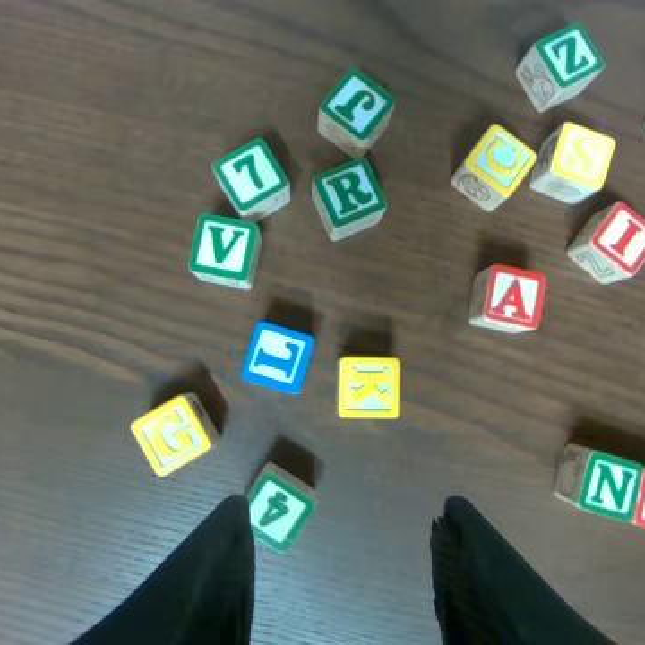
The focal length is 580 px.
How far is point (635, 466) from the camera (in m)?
0.295
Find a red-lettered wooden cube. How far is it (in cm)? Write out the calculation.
Pixel: (615, 242)
Edge pixels: (591, 273), (637, 216)
Span in the image = sqrt((637 - 591)^2 + (273 - 216)^2) = 73 px
True span: about 3.7 cm
Distance from the camera = focal length * true span / span in the image = 580 * 3.7 / 73 = 29.4 cm
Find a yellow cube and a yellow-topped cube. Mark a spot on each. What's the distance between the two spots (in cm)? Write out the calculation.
Yellow cube: at (368, 373), depth: about 29.0 cm
Yellow-topped cube: at (497, 167), depth: about 30.3 cm
Difference in the image plane: about 12.6 cm
Depth difference = 30.3 - 29.0 = 1.3 cm
Total distance = sqrt(difference in the image plane^2 + depth difference^2) = sqrt(12.6^2 + 1.3^2) = 12.7 cm
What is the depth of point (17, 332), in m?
0.310
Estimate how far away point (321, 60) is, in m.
0.333
